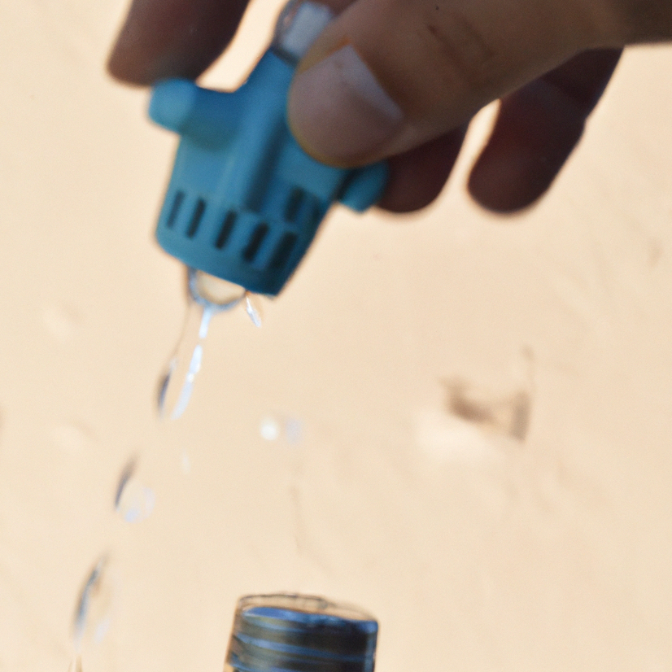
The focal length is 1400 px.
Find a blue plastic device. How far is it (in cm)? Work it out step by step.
Pixel: (250, 172)
Edges: (242, 285), (290, 6)
Size in pixels = √((290 - 242)² + (285 - 6)²) = 283 px
True size ≈ 5.0 cm
Depth = focal length · true size / size in pixels = 1400 · 5.0 / 283 = 24.7 cm
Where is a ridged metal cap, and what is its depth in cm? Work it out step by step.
Pixel: (300, 652)
Edges: (229, 650), (373, 655)
Size in pixels = √((373 - 229)² + (655 - 650)²) = 144 px
True size ≈ 2.3 cm
Depth = focal length · true size / size in pixels = 1400 · 2.3 / 144 = 22.4 cm
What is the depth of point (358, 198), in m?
0.26
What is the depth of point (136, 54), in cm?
28.5
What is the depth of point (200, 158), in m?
0.25
